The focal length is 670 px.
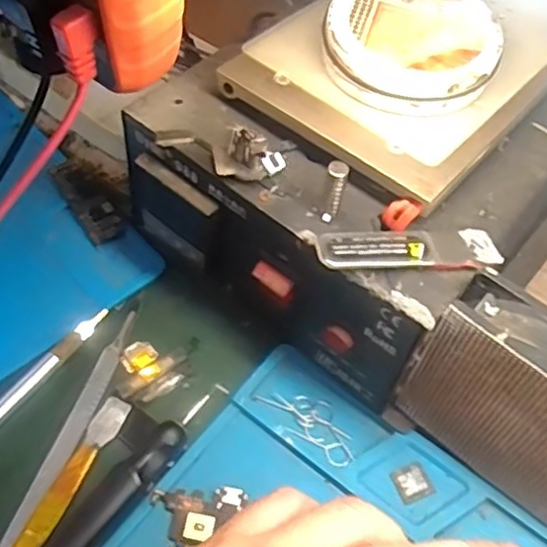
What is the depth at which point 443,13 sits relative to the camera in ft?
0.94

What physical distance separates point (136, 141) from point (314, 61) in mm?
89

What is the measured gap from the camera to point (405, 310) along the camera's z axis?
0.25m

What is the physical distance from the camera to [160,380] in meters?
0.32

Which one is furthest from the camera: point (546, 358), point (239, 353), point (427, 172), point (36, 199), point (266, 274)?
point (36, 199)

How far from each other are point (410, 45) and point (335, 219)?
0.08 meters

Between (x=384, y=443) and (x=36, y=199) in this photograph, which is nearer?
(x=384, y=443)

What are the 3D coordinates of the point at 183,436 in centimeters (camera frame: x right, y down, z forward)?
(-3.9, 7.0, 29.5)

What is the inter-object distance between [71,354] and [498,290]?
19.2 centimetres

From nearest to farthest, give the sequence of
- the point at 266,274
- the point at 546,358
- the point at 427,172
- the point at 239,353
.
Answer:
the point at 546,358 < the point at 427,172 < the point at 266,274 < the point at 239,353

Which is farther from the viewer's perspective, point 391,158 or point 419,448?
point 419,448

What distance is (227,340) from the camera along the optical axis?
0.34 m

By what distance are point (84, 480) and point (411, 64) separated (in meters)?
0.22

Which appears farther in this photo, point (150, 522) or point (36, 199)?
point (36, 199)

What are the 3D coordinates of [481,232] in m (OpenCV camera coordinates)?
(0.082, -0.016, 0.271)

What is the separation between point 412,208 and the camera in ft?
0.87

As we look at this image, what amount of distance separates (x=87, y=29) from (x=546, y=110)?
0.22 metres

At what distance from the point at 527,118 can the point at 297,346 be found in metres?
0.15

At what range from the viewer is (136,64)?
220 millimetres

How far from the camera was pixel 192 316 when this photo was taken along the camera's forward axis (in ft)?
1.12

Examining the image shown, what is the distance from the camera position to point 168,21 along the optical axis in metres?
0.21

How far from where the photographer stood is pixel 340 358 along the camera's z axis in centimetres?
30.1

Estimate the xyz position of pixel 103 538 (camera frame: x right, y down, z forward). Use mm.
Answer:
(-66, 103, 269)
